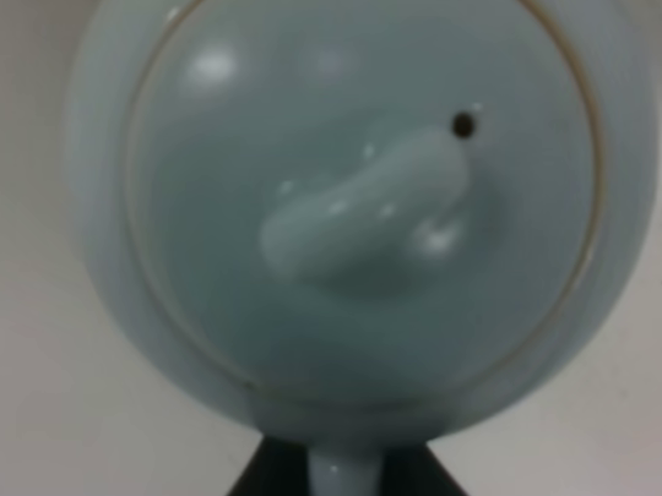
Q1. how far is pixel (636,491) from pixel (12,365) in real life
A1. They're about 25.9 cm apart.

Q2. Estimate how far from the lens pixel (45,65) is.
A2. Roughly 26.4 cm.

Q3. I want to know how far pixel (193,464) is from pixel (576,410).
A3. roughly 16.7 cm

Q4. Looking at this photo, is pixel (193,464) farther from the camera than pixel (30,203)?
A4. yes

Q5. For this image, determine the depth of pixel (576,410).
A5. 29.5 cm, roughly.

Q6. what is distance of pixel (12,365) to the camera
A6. Around 29.8 cm.

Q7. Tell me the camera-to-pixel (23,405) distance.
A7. About 30.4 cm.

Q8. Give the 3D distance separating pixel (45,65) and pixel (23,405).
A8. roughly 13.7 cm

